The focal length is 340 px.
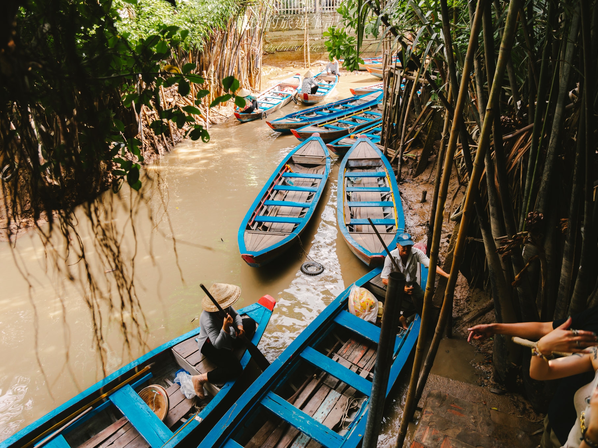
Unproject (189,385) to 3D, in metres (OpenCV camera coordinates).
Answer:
(-1.12, 1.65, 3.46)

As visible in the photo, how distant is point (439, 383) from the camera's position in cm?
322

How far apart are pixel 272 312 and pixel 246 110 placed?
31.9 feet

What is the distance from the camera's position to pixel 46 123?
184 centimetres

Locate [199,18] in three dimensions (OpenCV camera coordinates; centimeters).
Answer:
(-300, -621, 1025)

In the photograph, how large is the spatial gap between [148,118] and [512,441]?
10001 mm

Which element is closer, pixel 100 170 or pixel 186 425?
pixel 100 170

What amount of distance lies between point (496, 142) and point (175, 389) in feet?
11.8

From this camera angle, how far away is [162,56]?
5.34 feet

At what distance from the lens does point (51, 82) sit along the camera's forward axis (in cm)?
166

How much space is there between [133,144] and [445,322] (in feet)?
6.30

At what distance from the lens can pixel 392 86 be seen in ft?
24.8

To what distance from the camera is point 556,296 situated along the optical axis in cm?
279

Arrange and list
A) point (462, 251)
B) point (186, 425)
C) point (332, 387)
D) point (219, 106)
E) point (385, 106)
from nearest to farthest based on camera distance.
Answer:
point (462, 251), point (186, 425), point (332, 387), point (385, 106), point (219, 106)

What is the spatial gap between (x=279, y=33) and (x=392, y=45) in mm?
18809

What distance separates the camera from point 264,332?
4.76 metres

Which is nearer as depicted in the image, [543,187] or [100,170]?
[100,170]

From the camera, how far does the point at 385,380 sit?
5.25ft

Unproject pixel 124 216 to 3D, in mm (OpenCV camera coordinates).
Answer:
(-3807, -173, 7353)

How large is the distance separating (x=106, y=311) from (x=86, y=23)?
14.2 feet

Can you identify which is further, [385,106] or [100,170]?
[385,106]

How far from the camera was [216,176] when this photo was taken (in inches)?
361

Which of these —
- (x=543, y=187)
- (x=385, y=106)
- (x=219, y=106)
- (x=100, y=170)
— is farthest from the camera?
(x=219, y=106)
